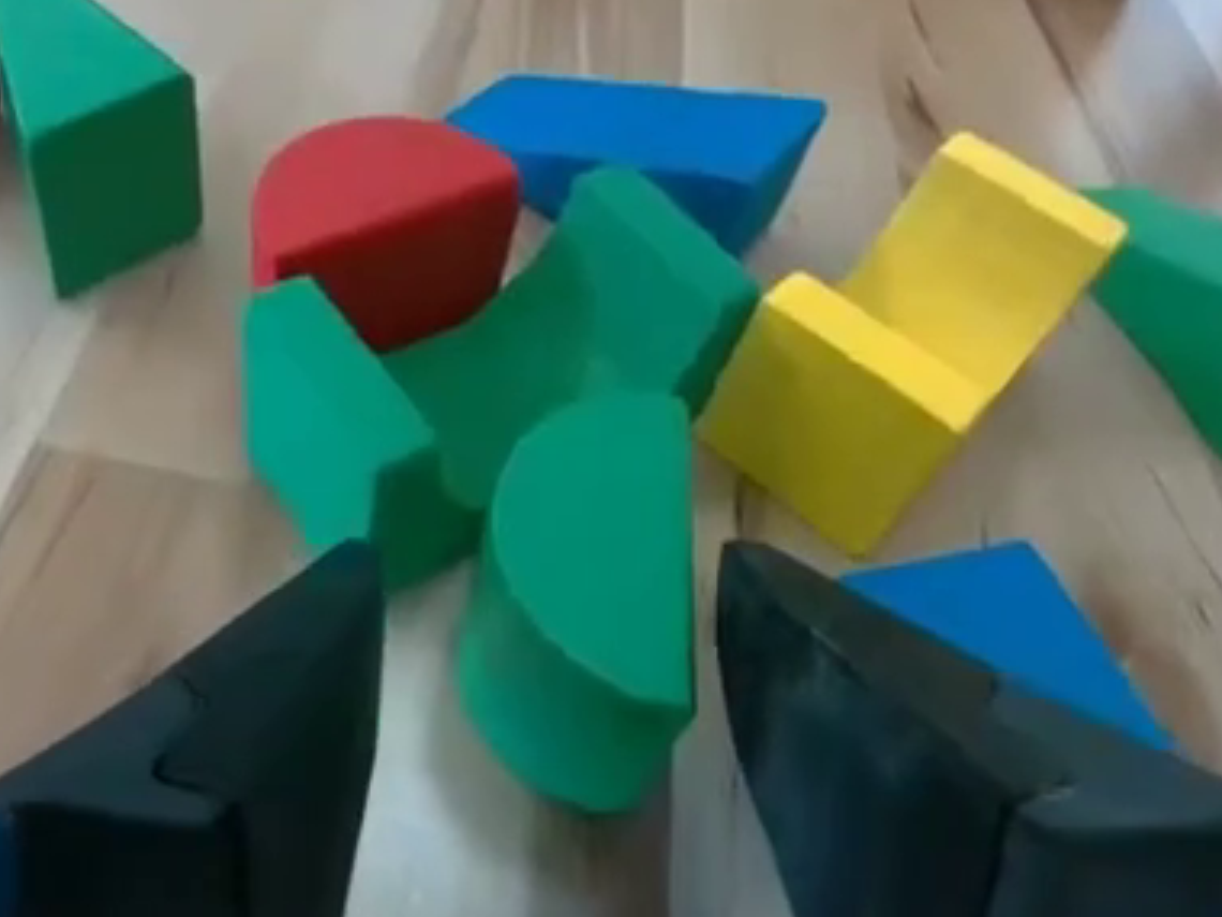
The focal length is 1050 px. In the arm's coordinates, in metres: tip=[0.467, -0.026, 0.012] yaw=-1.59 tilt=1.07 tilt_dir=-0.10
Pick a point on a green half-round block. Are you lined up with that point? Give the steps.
Green half-round block: at (580, 596)
Where the gripper would land if it went straight down: (563, 594)
Error right in the image ≈ 0.000 m
Error up in the image ≈ -0.005 m
Image right, in the arm's axes = (cos(yaw), sin(yaw)) = (cos(-1.59), sin(-1.59)) = (-0.019, -1.000)
Image up, in the arm's axes = (-sin(yaw), cos(yaw)) = (1.000, -0.019)
Move = error right · image right + error up · image up = 0.000 · (-0.019, -1.000) + (-0.005) · (1.000, -0.019) = (-0.005, 0.000) m
New position = tip + move = (0.467, -0.026) + (-0.005, 0.000) = (0.462, -0.026) m
Length of the move = √((-0.005)² + 0.000²) = 0.005 m
Lined up (within 0.02 m)? 0.005 < 0.02, so yes
